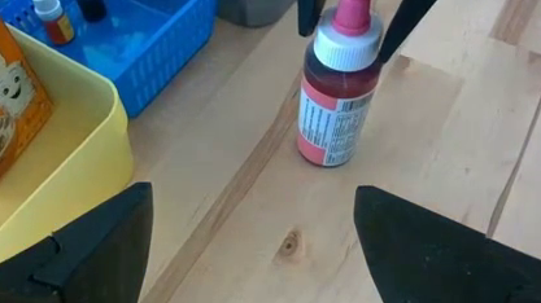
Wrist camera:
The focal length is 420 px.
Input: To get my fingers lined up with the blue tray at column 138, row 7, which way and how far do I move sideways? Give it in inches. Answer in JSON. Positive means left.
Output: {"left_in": 2.9}
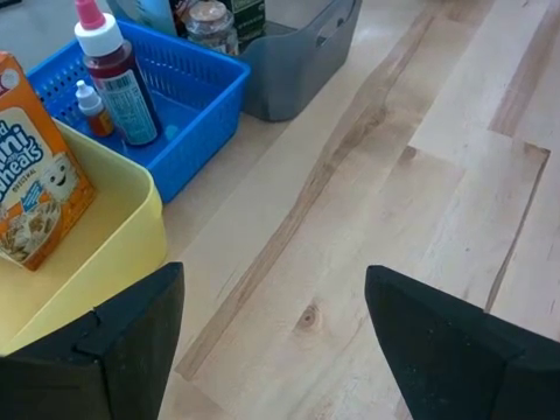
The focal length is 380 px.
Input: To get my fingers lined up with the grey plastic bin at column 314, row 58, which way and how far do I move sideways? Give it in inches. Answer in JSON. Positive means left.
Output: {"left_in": -1.7}
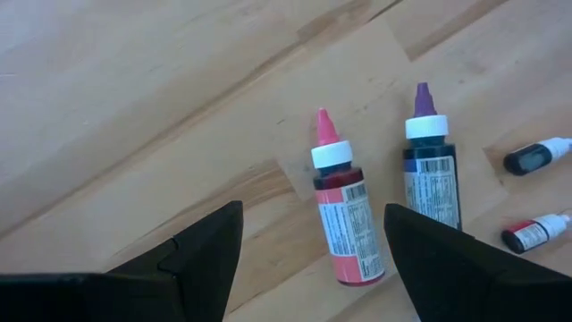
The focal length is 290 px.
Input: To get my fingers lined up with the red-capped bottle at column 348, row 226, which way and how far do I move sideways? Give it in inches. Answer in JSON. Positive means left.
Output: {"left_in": -1.1}
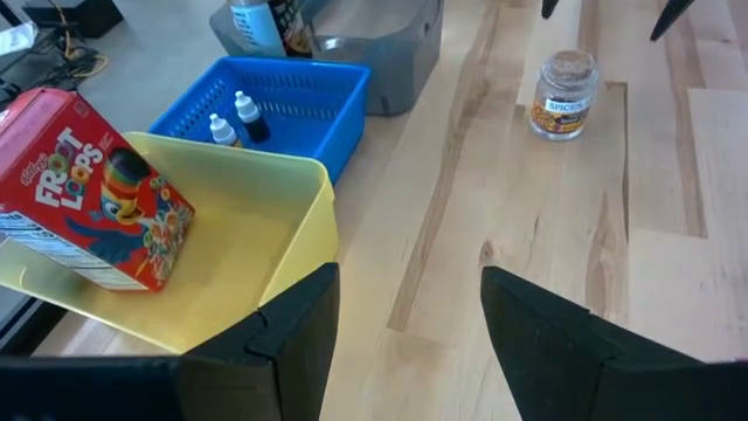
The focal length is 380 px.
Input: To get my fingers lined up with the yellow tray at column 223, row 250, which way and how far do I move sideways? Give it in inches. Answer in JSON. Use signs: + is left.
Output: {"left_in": 5.0}
